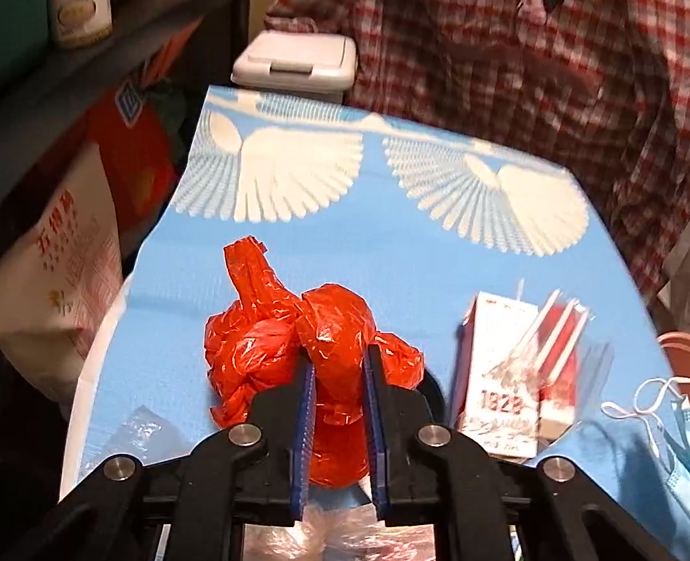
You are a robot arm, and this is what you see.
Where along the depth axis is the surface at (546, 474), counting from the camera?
The surface at (546, 474) sits 0.063 meters from the camera.

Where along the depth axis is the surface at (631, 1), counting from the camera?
The surface at (631, 1) sits 0.392 meters from the camera.

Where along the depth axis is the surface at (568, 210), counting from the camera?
The surface at (568, 210) sits 0.441 meters from the camera.

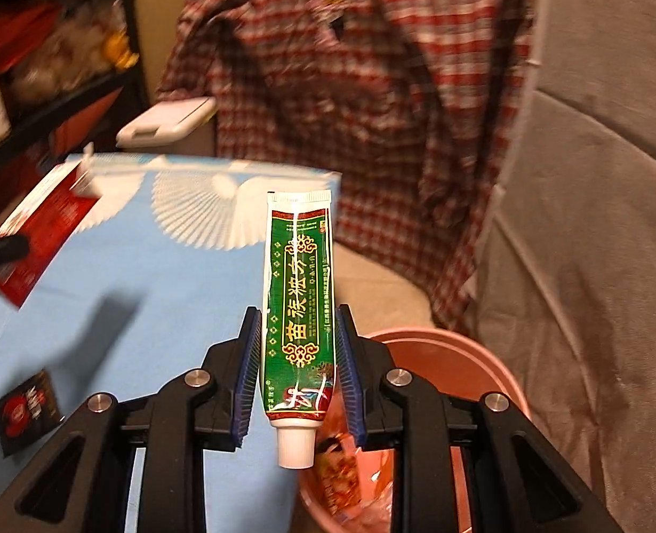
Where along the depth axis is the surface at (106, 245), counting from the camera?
The surface at (106, 245) sits 0.362 meters from the camera.

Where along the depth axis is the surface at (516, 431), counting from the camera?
The surface at (516, 431) sits 0.058 meters from the camera.

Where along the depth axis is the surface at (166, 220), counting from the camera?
The surface at (166, 220) sits 0.410 meters from the camera.

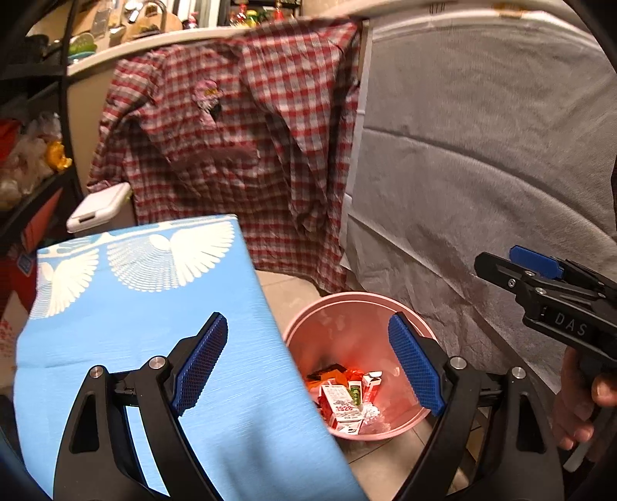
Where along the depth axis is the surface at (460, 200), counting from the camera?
The surface at (460, 200) sits 0.272 meters from the camera.

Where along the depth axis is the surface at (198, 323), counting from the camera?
The surface at (198, 323) sits 0.270 meters from the camera.

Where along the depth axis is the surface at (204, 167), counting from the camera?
The surface at (204, 167) sits 0.627 meters from the camera.

